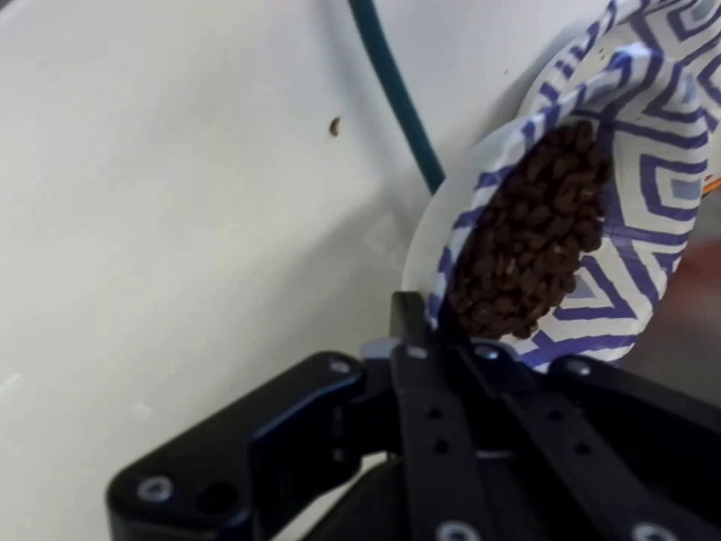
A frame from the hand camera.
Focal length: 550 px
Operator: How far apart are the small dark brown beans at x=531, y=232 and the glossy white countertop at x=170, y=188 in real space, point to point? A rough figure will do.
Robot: 14 cm
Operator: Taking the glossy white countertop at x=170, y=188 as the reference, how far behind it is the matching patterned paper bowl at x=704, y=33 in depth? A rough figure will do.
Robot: 5 cm
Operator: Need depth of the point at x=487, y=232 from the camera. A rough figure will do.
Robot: 19 cm
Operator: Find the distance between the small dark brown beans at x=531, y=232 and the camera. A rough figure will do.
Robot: 20 cm
